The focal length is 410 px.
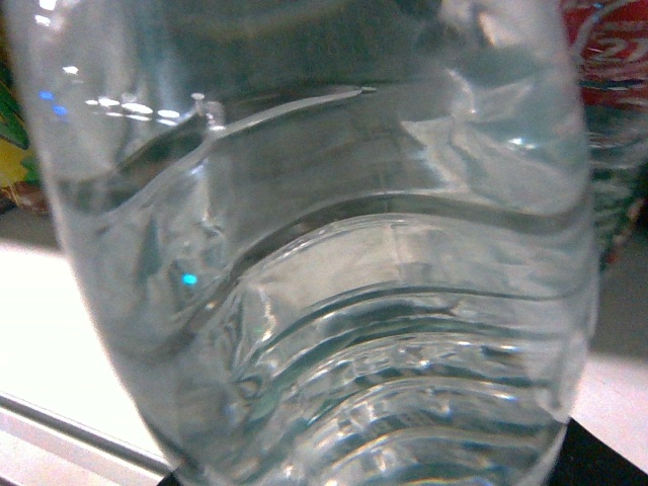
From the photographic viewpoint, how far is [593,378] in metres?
0.191

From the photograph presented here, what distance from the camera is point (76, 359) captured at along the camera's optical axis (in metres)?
0.255

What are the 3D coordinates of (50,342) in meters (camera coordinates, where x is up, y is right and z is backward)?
(-0.062, -0.191, -0.269)

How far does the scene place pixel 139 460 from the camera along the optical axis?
20.6 cm

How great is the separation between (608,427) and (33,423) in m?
0.302

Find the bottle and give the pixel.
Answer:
(305, 285)

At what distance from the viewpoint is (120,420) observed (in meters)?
0.221

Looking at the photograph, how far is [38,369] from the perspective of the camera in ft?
0.838

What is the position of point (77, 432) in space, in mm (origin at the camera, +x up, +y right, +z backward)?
(-102, -142, -222)

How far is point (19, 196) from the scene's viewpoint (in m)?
0.338

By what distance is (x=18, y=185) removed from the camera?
332mm

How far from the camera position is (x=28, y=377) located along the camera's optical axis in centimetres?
25.2
